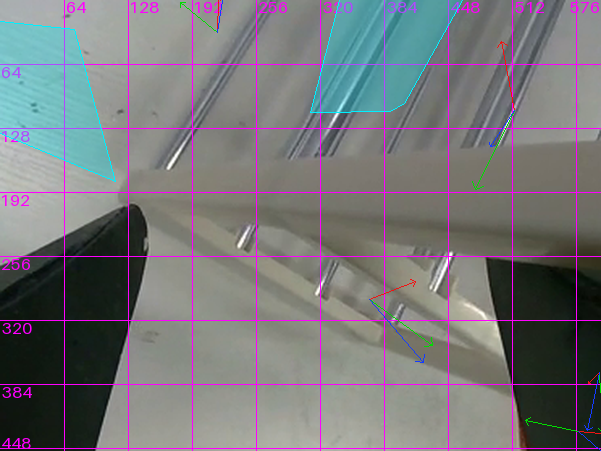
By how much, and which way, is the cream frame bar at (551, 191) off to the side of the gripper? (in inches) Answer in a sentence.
It comes to 1.5 inches to the right.
